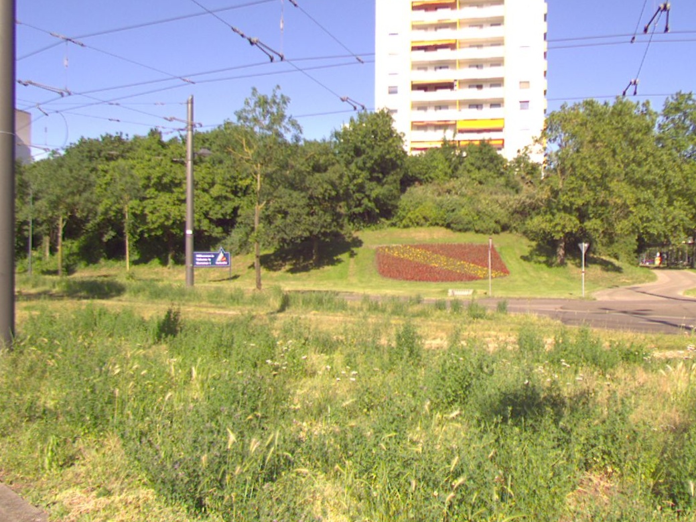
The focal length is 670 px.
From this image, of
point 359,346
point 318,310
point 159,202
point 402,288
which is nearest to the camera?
point 359,346

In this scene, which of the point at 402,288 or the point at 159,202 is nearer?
the point at 402,288

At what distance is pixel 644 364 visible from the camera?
29.9 ft

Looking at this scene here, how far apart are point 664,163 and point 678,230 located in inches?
282

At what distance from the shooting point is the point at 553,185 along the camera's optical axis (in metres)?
42.8

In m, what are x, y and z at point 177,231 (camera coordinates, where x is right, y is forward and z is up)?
(-13.22, 53.87, 2.29)

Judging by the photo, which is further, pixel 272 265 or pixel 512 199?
pixel 512 199

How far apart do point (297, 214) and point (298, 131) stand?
59.5 ft

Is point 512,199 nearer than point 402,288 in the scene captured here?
No

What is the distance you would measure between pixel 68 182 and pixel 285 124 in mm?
19429

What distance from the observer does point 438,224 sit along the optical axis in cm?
5373

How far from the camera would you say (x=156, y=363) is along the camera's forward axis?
9.08 m

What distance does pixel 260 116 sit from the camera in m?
26.0

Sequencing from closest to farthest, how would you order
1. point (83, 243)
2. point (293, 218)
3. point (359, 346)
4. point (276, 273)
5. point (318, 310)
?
point (359, 346) → point (318, 310) → point (293, 218) → point (276, 273) → point (83, 243)

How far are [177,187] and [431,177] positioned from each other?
21181 millimetres

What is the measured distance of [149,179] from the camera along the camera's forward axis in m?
53.3

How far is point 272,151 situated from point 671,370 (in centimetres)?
1815

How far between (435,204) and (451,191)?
245cm

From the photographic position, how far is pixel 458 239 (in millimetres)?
51909

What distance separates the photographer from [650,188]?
222 ft

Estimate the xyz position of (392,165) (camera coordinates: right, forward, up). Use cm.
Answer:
(368, 5325, 748)

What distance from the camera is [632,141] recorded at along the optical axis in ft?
237

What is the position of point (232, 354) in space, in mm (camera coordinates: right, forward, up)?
(-1373, 8218, -1092)
